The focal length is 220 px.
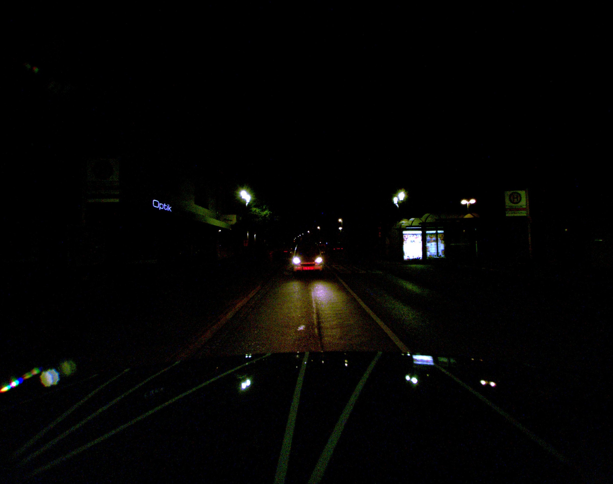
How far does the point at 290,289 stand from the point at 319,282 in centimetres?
165

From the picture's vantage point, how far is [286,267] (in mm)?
15072

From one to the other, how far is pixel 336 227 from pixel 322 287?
208 feet

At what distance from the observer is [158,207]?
9.49 meters

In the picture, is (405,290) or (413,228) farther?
(413,228)

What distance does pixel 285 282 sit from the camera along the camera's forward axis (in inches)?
368

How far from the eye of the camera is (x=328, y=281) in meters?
9.06

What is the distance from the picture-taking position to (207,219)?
14.0 metres

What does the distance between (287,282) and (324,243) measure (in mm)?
54053

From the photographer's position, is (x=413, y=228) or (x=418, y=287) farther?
(x=413, y=228)

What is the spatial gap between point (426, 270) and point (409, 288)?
453 centimetres

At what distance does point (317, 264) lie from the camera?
1006 centimetres

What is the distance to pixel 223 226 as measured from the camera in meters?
16.9

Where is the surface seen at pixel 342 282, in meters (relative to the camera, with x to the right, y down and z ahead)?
(1.42, 1.56, 8.87)

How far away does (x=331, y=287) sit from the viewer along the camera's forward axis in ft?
25.7

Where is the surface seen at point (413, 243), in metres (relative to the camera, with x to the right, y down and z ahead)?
(6.74, -0.04, 13.78)

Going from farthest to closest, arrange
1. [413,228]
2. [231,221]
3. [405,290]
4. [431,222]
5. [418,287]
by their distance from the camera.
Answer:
[231,221], [413,228], [431,222], [418,287], [405,290]

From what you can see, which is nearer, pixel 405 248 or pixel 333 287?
pixel 333 287

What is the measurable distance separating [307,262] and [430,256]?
14.4m

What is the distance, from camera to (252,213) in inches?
698

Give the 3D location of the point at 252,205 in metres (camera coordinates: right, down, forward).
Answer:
(-4.47, -3.18, 17.60)

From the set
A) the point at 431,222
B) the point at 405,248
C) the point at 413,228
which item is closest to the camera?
the point at 431,222

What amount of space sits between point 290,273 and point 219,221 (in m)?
9.99
